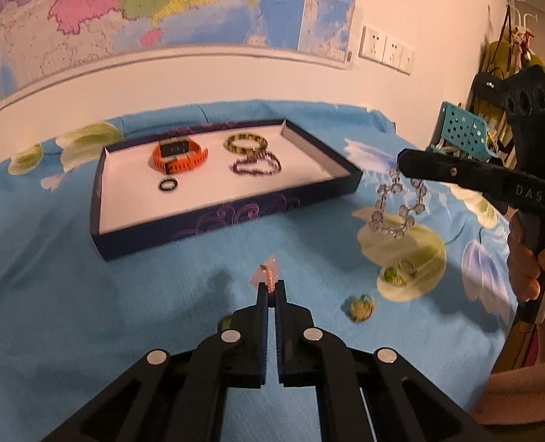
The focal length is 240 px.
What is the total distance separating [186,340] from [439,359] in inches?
7.68

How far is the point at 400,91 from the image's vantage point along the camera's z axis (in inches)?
22.74

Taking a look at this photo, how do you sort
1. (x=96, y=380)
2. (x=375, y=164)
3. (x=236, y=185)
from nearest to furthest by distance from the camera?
(x=96, y=380)
(x=236, y=185)
(x=375, y=164)

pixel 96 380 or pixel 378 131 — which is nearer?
pixel 96 380

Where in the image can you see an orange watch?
[179,158]

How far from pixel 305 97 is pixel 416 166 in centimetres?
40.6

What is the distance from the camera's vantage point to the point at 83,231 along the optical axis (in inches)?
7.13

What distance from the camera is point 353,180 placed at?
27.5 centimetres

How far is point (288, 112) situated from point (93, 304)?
0.453 meters

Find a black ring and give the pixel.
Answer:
[168, 185]

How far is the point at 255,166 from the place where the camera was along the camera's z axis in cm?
30.4

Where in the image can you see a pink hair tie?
(269, 274)

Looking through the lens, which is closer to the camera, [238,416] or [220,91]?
[238,416]

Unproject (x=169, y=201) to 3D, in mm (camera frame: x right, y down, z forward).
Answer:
(-107, -21, 231)

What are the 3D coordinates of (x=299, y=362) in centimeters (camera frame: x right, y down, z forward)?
(0.9, 4.7, 6.8)

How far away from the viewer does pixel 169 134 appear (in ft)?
0.983

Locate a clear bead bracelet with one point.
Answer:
(397, 206)

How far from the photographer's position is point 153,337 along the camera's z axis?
0.130 meters

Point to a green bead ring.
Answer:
[362,307]

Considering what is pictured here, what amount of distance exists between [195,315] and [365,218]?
203 millimetres

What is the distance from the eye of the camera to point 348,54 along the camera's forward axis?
17.04 inches

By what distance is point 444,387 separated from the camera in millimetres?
115

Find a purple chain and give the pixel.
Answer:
(257, 166)
